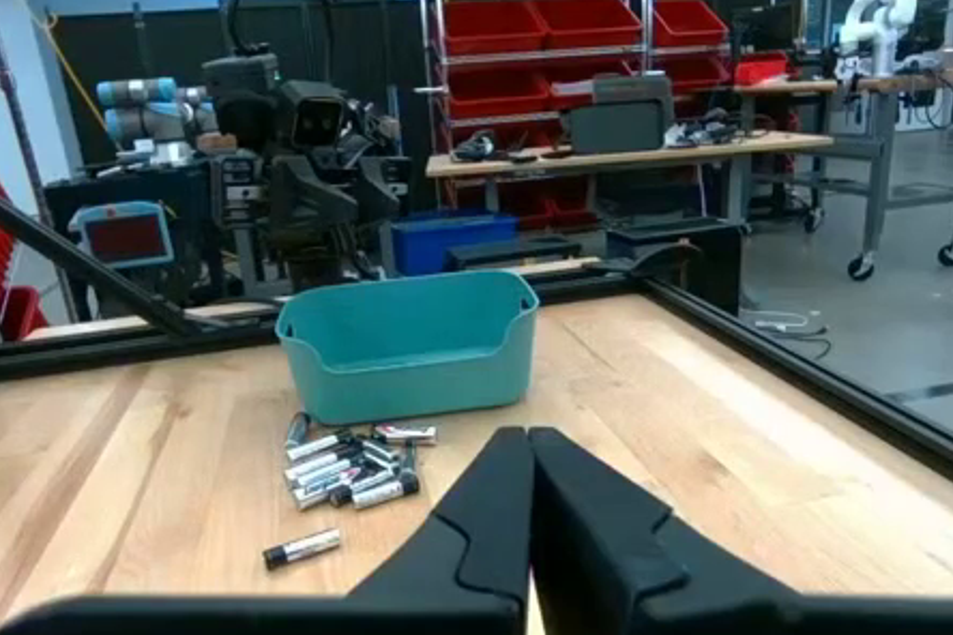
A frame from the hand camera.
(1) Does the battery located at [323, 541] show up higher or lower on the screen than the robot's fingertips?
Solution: lower
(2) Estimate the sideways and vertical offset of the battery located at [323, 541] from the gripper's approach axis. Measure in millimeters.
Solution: 91 millimeters to the left, then 192 millimeters down
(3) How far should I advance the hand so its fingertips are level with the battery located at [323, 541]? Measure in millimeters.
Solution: 229 millimeters
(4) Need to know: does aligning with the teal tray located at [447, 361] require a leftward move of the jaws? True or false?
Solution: true
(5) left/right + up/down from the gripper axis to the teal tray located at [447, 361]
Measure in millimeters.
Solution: 25 millimeters to the left, then 153 millimeters down
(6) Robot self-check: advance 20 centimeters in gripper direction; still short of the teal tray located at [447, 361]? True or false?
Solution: true
